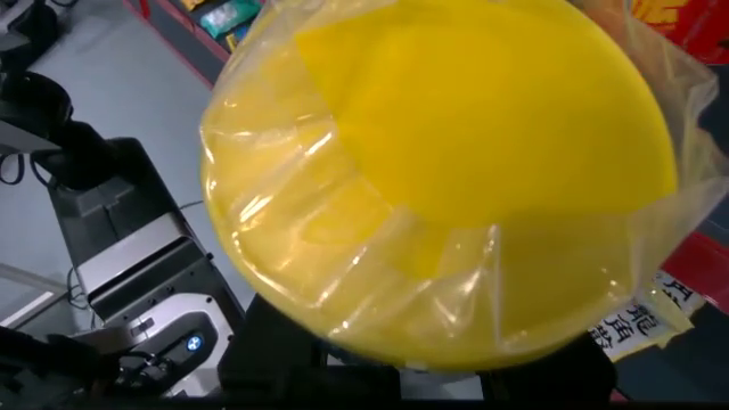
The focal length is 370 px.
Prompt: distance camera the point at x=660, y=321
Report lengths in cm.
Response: 59.4

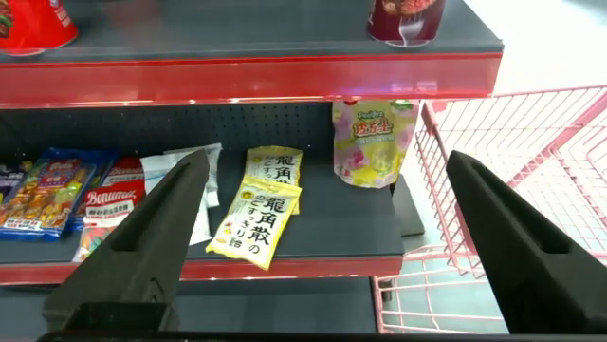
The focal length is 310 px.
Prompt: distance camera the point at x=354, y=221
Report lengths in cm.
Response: 65.8

